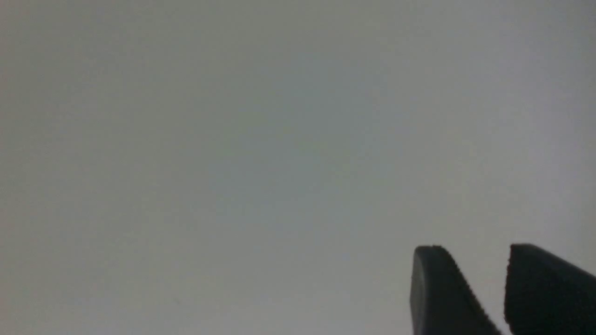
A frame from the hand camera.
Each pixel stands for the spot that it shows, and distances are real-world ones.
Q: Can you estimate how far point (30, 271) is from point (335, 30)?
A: Roughly 32.1 centimeters
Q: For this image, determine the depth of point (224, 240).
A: Roughly 35.4 centimeters
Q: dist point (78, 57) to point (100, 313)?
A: Roughly 21.2 centimeters
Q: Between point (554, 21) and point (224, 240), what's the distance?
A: Roughly 32.8 centimeters
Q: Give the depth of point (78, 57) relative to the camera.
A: Roughly 33.6 centimeters
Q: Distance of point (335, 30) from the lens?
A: Roughly 34.2 centimeters
